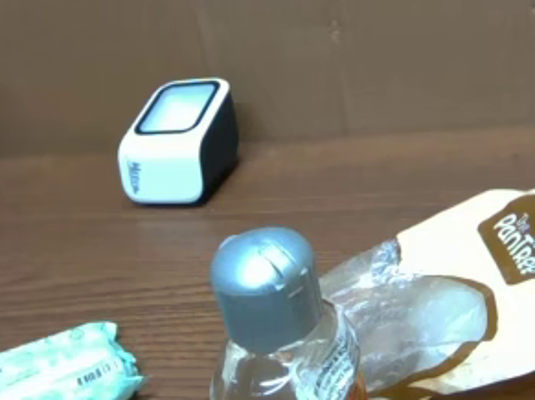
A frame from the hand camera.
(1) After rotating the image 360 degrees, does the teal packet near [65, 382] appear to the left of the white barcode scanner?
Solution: Yes.
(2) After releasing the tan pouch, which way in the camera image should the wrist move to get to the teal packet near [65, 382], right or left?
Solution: Left.
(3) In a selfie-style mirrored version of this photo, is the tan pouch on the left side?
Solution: Yes.
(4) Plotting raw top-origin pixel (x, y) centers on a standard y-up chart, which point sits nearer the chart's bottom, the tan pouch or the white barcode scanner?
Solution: The white barcode scanner.
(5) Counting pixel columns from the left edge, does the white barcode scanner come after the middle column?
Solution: No.
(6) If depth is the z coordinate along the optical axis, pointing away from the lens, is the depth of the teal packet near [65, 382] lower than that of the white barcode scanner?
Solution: Yes.
